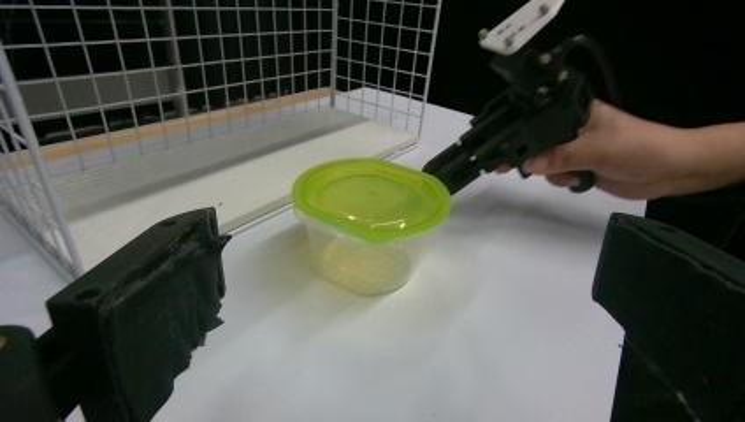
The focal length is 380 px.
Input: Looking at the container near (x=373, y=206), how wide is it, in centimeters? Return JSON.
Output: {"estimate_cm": 9.0}
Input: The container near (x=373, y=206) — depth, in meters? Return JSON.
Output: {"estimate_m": 0.278}
